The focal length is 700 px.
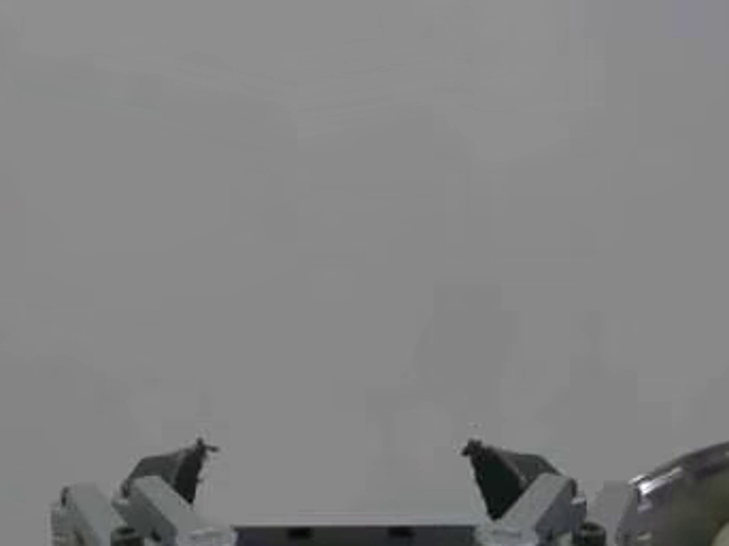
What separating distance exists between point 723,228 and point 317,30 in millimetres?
443

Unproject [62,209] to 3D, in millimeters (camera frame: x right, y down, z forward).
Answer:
(-295, -62, 658)

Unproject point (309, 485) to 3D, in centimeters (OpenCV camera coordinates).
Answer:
(-5.4, 20.3, 66.2)

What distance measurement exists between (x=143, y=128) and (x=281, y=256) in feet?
0.605

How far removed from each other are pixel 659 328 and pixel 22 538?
0.648m

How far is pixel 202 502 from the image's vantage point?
0.652 m

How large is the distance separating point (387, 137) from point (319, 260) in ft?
0.454

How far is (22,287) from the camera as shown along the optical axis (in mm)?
649

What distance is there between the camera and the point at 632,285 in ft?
2.310

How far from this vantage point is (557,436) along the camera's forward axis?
2.252ft

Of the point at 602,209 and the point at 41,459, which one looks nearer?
the point at 41,459

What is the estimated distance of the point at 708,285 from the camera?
2.331 ft

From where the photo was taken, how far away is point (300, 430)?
0.665m

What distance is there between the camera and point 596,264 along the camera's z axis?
70.3 centimetres

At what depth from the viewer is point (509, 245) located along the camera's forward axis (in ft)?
2.287

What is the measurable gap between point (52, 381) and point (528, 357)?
46.0 centimetres

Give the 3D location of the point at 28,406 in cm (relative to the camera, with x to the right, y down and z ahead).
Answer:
(-32.4, 12.9, 64.1)

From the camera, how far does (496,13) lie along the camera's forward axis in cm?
71.6

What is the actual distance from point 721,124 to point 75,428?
0.699m
